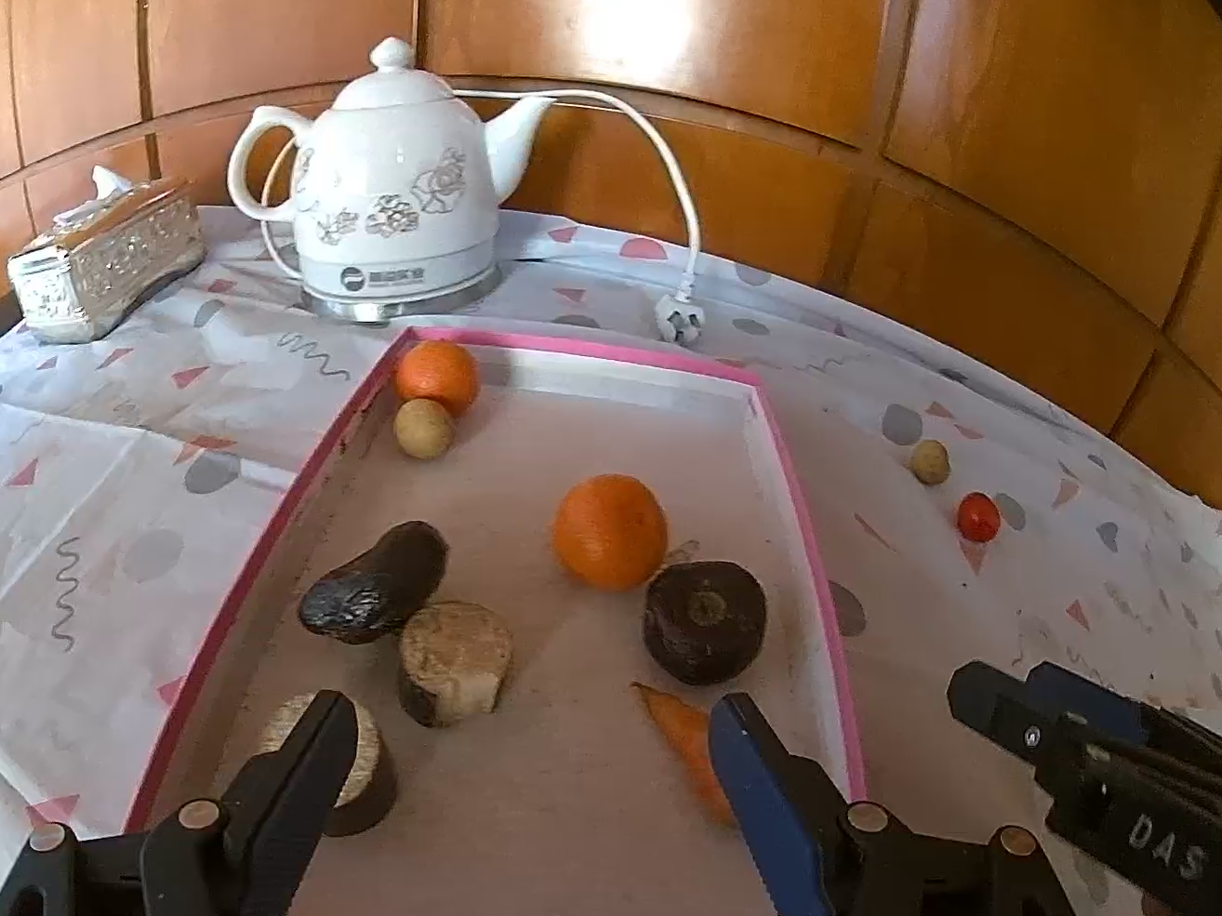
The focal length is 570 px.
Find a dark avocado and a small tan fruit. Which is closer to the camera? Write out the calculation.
Dark avocado: at (373, 583), depth ≈ 15.5 cm
Small tan fruit: at (423, 429), depth ≈ 23.2 cm
Compare the depths: 15.5 < 23.2
Closer to the camera: dark avocado
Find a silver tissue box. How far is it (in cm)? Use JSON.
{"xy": [109, 264], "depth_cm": 33.3}
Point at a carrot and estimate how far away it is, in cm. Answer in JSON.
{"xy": [683, 737], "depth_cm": 15.6}
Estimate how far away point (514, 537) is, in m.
0.218
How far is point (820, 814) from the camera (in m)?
0.072
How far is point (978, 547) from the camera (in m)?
0.249
